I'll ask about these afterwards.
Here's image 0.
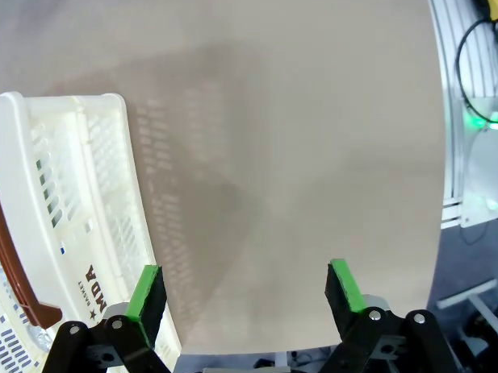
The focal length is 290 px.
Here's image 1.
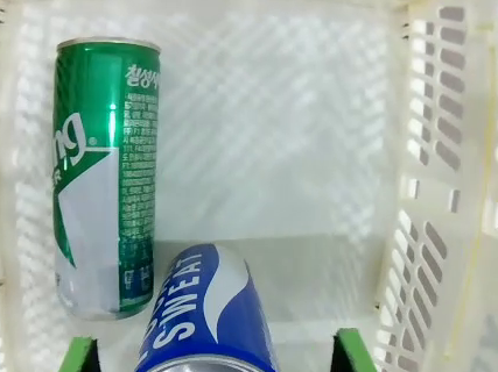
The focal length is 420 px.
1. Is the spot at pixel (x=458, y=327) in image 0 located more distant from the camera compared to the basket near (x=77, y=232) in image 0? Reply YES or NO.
YES
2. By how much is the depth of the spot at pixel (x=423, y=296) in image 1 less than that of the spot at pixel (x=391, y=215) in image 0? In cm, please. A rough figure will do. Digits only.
13
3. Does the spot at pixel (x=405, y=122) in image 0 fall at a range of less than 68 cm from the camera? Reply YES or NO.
YES
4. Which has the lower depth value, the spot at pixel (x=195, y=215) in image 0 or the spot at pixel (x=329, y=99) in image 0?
spot at pixel (x=329, y=99) in image 0
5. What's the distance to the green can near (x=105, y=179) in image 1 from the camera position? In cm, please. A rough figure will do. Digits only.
18
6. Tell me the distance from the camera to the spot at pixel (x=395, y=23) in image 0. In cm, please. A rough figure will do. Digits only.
26
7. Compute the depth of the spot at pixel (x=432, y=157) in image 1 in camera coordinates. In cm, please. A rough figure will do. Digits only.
20
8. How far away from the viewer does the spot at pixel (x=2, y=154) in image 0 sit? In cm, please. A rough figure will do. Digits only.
13
